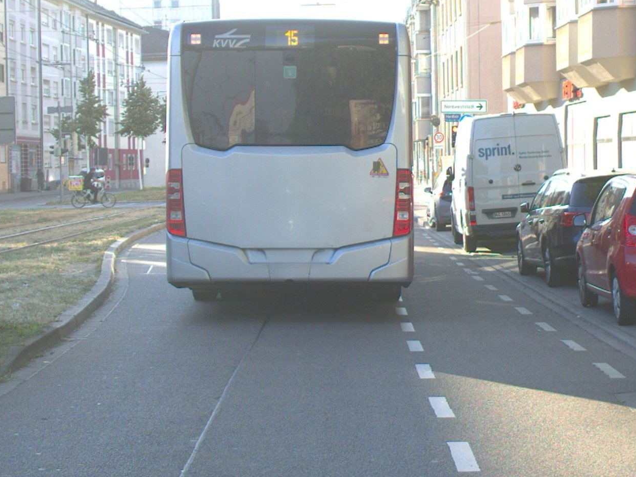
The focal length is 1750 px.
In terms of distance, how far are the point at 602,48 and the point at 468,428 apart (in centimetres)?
3252

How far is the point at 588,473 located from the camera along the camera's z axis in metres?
8.86

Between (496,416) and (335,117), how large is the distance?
6687 millimetres

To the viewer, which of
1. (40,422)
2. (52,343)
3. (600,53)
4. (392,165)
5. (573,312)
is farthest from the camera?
(600,53)

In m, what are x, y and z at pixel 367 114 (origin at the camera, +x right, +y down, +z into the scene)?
(0.50, -1.22, 17.30)

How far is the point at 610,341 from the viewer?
15806 millimetres

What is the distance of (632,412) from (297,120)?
6918 millimetres

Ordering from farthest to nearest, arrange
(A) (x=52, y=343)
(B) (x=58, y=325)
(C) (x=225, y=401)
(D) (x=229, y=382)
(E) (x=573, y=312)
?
(E) (x=573, y=312)
(B) (x=58, y=325)
(A) (x=52, y=343)
(D) (x=229, y=382)
(C) (x=225, y=401)

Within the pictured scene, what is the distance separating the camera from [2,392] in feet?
39.4

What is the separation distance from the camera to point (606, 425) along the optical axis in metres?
10.6

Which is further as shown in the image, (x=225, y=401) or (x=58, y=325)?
(x=58, y=325)

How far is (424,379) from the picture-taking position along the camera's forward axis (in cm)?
1307

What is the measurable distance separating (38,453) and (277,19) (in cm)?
852

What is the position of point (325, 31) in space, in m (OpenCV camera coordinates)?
(0.08, -2.04, 17.34)

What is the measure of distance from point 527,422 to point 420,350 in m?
4.38

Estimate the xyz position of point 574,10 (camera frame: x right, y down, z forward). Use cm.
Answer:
(687, -604, 4651)

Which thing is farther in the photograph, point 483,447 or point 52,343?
point 52,343

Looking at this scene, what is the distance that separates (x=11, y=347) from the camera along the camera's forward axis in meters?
13.9

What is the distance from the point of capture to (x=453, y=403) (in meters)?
11.7

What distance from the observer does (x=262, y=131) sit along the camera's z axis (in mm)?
17295

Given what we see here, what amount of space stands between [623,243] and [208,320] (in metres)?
4.34

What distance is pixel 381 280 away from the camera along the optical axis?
683 inches

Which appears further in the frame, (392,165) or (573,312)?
(573,312)
